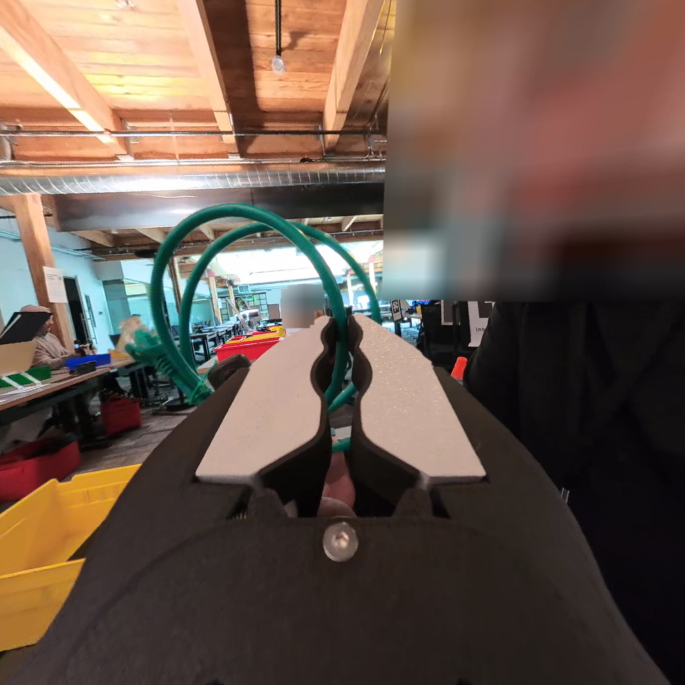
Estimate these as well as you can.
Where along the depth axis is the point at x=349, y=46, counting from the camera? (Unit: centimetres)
I'd say 246.0 centimetres.
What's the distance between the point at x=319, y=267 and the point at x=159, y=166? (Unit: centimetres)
I get 428.8 centimetres.
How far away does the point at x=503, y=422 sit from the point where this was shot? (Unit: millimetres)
It's roughly 386 millimetres from the lens.
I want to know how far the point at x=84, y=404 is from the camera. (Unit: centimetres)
It's about 276.5 centimetres away.
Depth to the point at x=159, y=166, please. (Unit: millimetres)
Its depth is about 3296 millimetres.
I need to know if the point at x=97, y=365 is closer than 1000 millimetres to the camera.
Nope.
